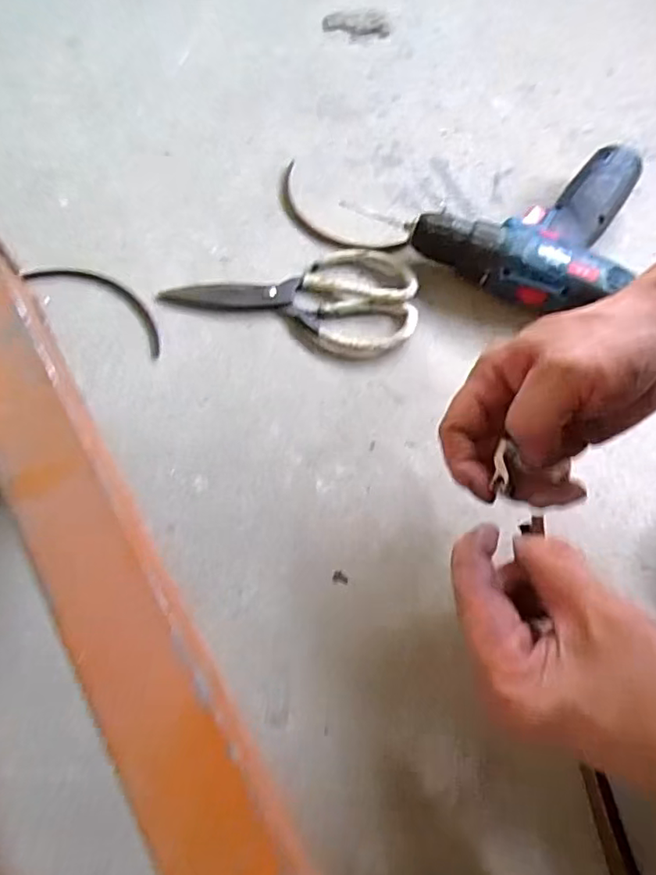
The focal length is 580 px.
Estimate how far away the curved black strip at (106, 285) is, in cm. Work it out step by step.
Endpoints: (22, 272), (159, 356)
Physical size ≈ 12.7 cm
Size in the image = sqrt((159 - 22)^2 + (356 - 272)^2) = 161 px
Depth = focal length * physical size / size in the image = 580 * 12.7 / 161 = 45.8 cm
